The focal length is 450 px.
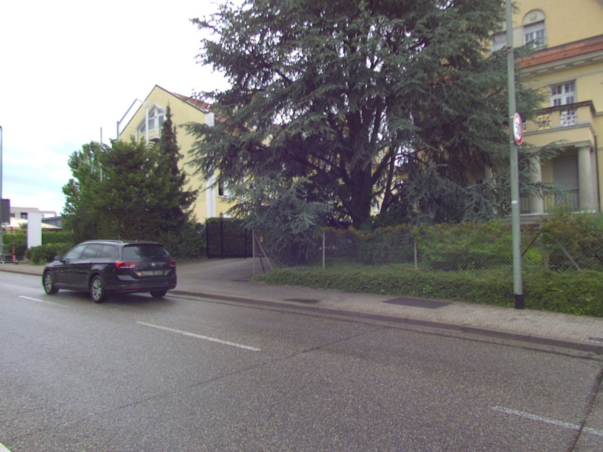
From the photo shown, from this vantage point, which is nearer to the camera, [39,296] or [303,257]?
[39,296]

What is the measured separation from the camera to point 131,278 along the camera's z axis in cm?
930

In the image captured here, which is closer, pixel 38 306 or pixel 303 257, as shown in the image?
pixel 38 306

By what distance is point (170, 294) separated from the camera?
31.6 ft

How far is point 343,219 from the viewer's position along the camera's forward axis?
1993cm

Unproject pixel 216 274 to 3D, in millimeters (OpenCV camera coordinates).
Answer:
(-3196, 1769, 16557)

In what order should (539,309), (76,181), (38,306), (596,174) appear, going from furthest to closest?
(76,181) → (596,174) → (38,306) → (539,309)

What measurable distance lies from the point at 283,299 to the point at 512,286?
503 centimetres

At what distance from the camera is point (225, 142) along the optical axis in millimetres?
13602

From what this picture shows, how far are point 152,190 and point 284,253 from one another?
833 cm

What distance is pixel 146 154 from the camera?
67.1 feet

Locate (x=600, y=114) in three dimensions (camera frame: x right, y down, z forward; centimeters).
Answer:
(1283, -465, 1949)

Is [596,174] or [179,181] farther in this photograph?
[179,181]

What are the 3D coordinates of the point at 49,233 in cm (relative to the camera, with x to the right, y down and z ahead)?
(-2474, 70, 4304)

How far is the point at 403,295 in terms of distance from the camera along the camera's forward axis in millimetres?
10390

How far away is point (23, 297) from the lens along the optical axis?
455 inches

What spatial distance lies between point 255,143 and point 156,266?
19.6 ft

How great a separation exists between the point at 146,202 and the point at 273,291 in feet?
33.8

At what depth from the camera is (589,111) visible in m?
17.9

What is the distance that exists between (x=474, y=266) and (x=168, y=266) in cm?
739

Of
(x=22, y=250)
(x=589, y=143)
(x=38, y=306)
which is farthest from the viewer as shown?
(x=22, y=250)

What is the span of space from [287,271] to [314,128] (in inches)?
179

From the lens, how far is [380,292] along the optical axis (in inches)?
427
